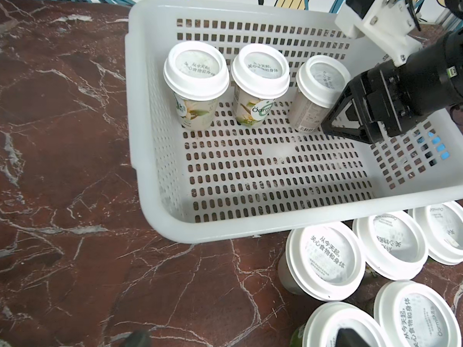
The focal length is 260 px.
* **the lid near column 195, row 68 span across:** 3 in.
* **the lid near column 195, row 68 z distance from camera:** 12 in.
* **point-to-point distance the white basket near column 229, row 180–the lid near column 195, row 68:** 5 in.
